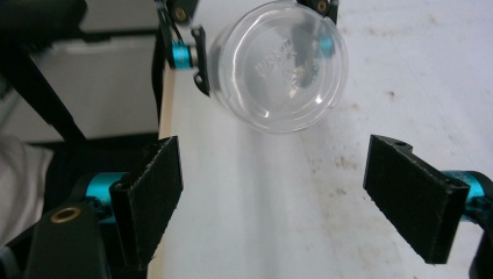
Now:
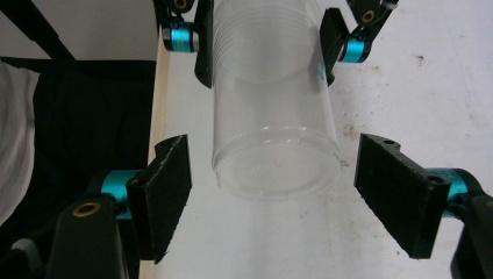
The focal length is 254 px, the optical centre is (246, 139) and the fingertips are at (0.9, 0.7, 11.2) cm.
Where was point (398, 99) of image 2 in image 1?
[380, 129]
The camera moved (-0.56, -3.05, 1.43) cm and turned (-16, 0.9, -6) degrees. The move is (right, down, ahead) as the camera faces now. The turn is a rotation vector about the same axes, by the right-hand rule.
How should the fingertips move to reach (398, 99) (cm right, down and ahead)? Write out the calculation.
Match in image 1: (380, 129)
Lens distortion: small
Without the rotation = (380, 129) rotated by (16, -0.9, 6) degrees = (385, 71)
Parallax in y = 71 - 99 = -28 px
Pixels from centre = 71 - 139 = -68 px
Depth = (focal length * move down - pixels from centre * move ahead) / parallax = (254 * (-3.05) - (-68) * 1.43) / (-28) = (-774.7 - (-97.24)) / (-28) = -677.46 / (-28) = 24.2 cm
Right of the camera = (x - centre x) * depth / focal length = (398 - 246) * 24.2 / 254 = 14.5 cm
Down from the camera = (y - centre y) * depth / focal length = (99 - 139) * 24.2 / 254 = -3.8 cm
From the fingertips = (right, down, depth) - fingertips = (14.5, -3.8, 24.2) - (0.9, 0.7, 11.2) = (13.6, -4.5, 13.0) cm
Between the fingers? no
